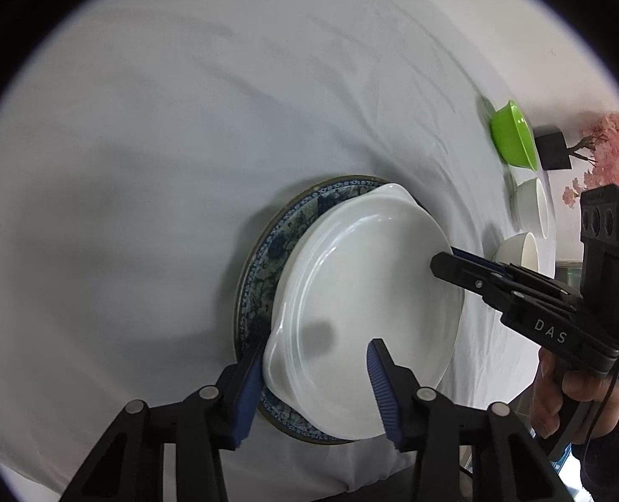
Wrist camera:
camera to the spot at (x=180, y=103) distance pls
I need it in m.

Approx. 0.113 meters.

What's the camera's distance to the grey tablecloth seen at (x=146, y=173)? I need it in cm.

Approx. 10.7 centimeters.

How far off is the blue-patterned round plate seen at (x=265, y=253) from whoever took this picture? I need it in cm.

Approx. 12.1 centimeters.

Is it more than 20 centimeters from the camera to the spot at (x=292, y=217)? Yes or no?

No.

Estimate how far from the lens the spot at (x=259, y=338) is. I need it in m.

Approx. 0.111 meters.

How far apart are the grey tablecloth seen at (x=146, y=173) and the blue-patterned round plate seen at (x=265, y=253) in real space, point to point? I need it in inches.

Approx. 2.9 inches.

